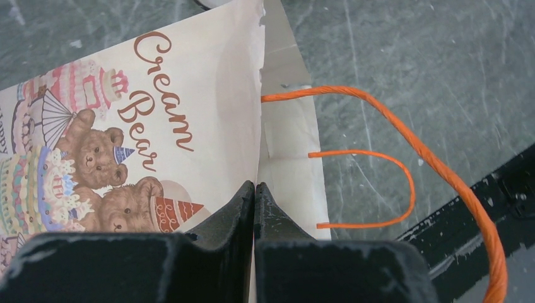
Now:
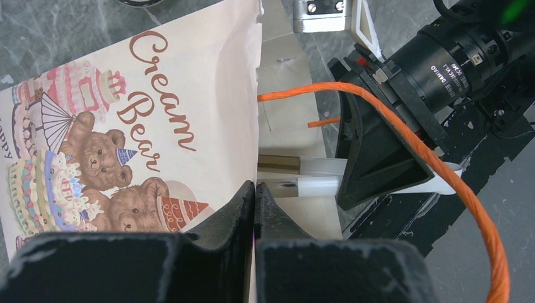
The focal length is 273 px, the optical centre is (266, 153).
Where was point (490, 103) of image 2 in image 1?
[513, 186]
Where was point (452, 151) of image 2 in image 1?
[469, 223]
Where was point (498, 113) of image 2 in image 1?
[520, 197]
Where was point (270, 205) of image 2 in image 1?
on the gripper
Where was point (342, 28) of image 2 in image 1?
moved
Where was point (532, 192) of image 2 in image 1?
out of view
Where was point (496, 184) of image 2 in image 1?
[510, 270]
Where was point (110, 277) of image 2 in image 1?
on the gripper
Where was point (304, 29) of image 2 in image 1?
moved
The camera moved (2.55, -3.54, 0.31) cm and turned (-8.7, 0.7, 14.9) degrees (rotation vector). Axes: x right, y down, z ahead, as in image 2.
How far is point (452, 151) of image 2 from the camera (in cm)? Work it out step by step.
In image 1: (469, 223)
Lens distortion: small
Without the rotation = (469, 223) rotated by (8.7, -0.7, -14.9) degrees = (467, 128)
Parallax in y = 128 - 151 = -23 px
Pixels from centre = 128 - 153 = -25 px
Depth = (focal length * move down - pixels from centre * move ahead) / parallax = (273 * (-3.54) - (-25) * 0.31) / (-23) = (-966.42 - (-7.75)) / (-23) = -958.67 / (-23) = 41.7 cm
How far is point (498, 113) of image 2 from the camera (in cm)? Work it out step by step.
In image 1: (520, 197)
Lens distortion: small
Without the rotation = (520, 197) rotated by (8.7, -0.7, -14.9) degrees = (513, 90)
Parallax in y = 90 - 113 = -23 px
Pixels from centre = 90 - 153 = -63 px
Depth = (focal length * move down - pixels from centre * move ahead) / parallax = (273 * (-3.54) - (-63) * 0.31) / (-23) = (-966.42 - (-19.53)) / (-23) = -946.89 / (-23) = 41.2 cm
